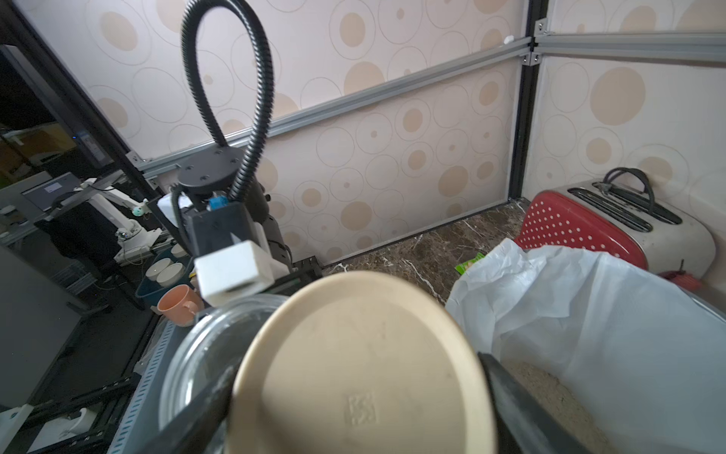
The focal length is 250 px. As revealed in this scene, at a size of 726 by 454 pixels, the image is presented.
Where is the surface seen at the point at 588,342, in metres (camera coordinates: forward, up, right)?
(0.354, -0.152, 0.316)

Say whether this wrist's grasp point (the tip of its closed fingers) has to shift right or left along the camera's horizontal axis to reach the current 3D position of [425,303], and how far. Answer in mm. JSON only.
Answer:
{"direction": "right", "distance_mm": 19}

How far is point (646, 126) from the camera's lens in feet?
1.592

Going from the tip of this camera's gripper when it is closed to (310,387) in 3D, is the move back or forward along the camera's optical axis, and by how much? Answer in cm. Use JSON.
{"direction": "back", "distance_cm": 2.1}

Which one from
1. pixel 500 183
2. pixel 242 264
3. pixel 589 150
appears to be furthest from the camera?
pixel 500 183

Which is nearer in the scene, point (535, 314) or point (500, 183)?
point (535, 314)

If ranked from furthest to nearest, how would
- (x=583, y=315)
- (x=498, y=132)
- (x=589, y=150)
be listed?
(x=498, y=132) > (x=589, y=150) > (x=583, y=315)

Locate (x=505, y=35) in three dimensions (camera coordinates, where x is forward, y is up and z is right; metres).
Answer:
(0.636, 0.445, 0.360)

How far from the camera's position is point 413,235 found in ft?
2.953

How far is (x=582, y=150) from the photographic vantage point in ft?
2.037

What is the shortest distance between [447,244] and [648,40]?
53.6 centimetres

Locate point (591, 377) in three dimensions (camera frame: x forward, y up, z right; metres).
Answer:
(0.374, -0.209, 0.340)

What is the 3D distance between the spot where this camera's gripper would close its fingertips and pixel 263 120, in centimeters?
14.3

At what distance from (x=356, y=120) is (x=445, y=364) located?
2.182ft

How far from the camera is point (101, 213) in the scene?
1.085m

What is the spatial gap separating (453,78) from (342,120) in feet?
1.017

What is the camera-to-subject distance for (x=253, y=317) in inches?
4.94

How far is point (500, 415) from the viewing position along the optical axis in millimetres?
67

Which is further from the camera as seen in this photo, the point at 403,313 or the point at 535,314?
the point at 535,314

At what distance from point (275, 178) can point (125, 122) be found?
33.3 centimetres

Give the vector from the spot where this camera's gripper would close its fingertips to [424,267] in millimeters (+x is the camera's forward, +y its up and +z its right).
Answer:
(635, -60, 179)

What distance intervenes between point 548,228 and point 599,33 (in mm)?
373

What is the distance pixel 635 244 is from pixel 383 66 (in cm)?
59.0

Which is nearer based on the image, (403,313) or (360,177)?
(403,313)

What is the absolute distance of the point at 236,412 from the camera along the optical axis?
7.1 centimetres

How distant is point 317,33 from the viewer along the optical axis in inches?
21.77

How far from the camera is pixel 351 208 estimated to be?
810 mm
